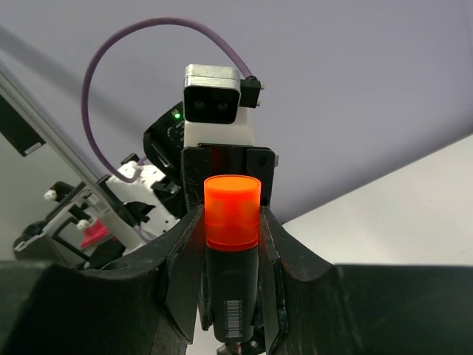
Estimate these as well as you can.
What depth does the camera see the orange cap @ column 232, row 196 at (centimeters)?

The camera is separated from the orange cap @ column 232, row 196 by 12.5 cm.

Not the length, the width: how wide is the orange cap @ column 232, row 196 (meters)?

For the orange cap @ column 232, row 196, the width is 0.025 m.

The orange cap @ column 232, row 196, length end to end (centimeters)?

In real life, the orange cap @ column 232, row 196 is about 3.6 cm long.

